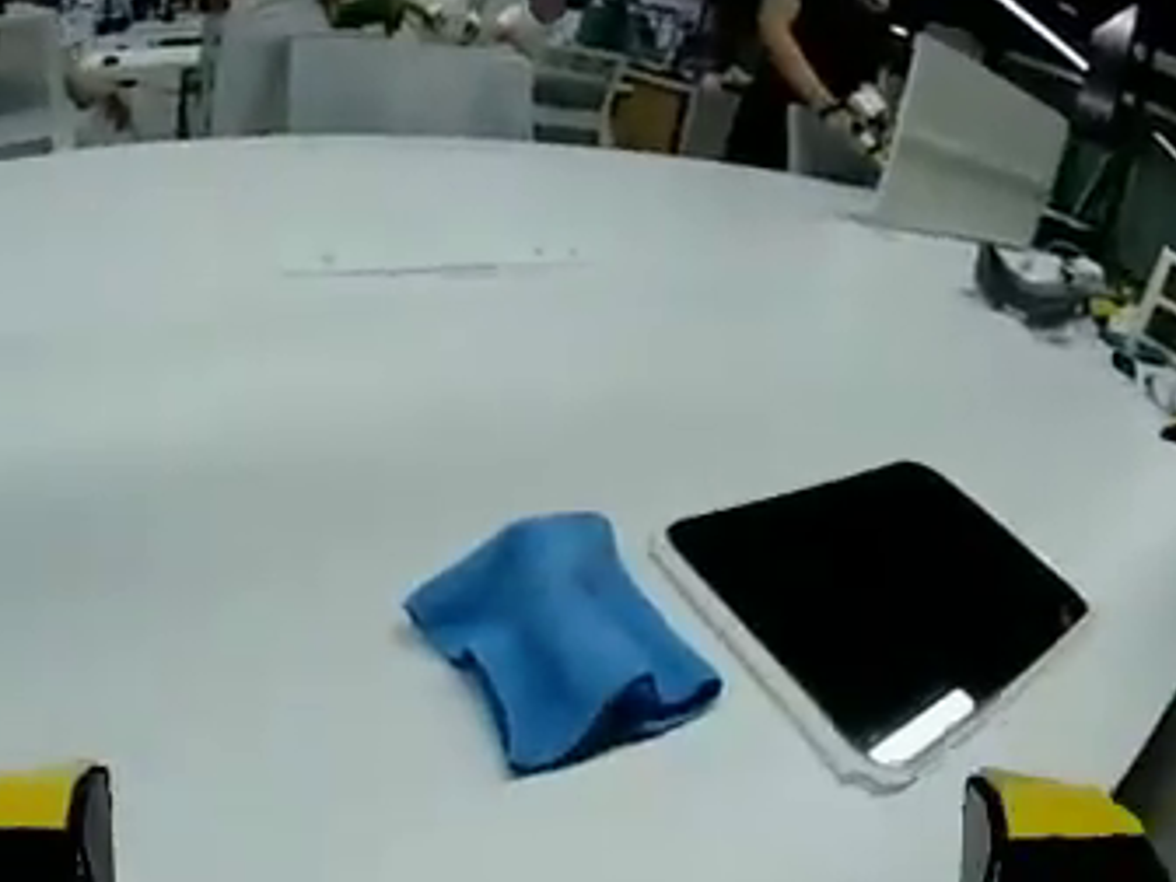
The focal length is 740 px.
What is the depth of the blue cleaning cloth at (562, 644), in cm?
28.7
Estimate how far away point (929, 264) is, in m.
1.057
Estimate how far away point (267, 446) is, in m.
0.384
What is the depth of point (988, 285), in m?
0.883
